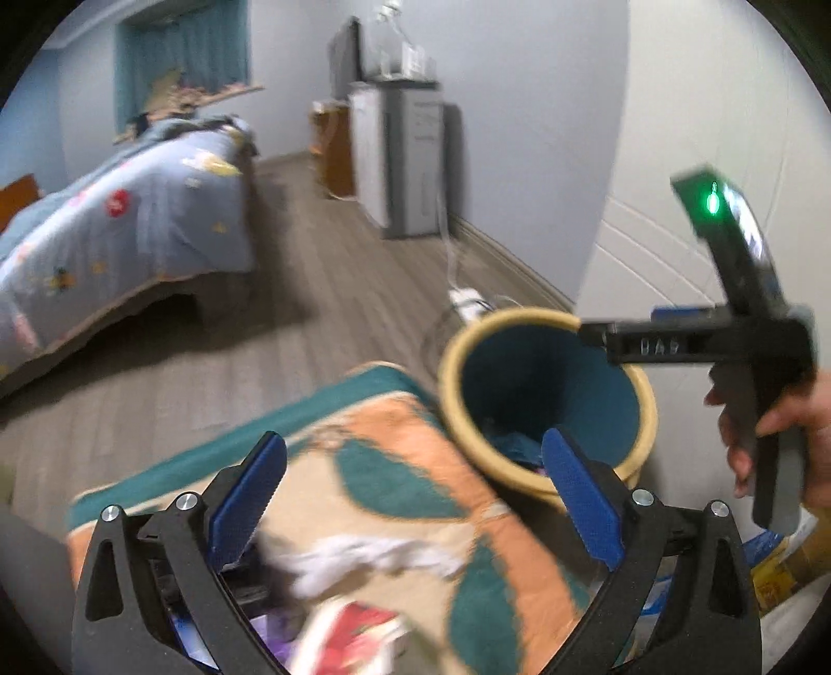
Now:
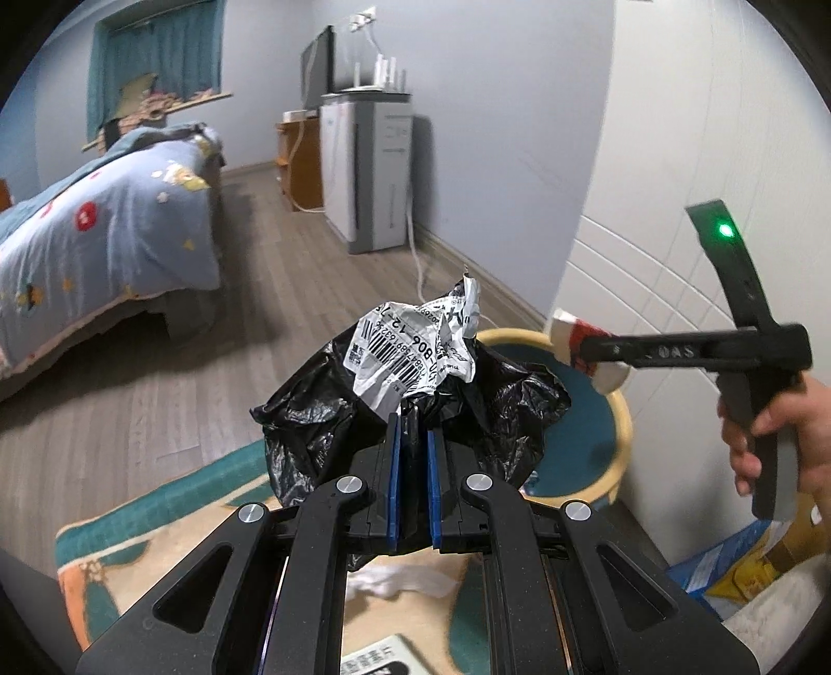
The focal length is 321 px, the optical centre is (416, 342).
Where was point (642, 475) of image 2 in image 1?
[665, 465]
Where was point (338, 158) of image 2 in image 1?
[369, 146]
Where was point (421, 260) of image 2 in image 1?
[454, 247]
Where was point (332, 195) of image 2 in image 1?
[364, 183]
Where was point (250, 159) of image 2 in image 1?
[284, 150]
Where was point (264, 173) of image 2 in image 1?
[298, 163]
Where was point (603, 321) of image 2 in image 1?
[631, 304]
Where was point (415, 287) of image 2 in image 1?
[445, 271]
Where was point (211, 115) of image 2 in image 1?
[242, 107]
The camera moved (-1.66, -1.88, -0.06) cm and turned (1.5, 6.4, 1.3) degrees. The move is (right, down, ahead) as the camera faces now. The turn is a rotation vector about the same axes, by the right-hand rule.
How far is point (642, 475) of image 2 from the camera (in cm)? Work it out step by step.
Match in image 1: (665, 465)
Lens distortion: too large to triangulate
Estimated depth ≈ 43.3 cm
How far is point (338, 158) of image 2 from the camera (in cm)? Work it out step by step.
Match in image 1: (369, 146)
Lens distortion: too large to triangulate
Estimated depth ≈ 97.5 cm
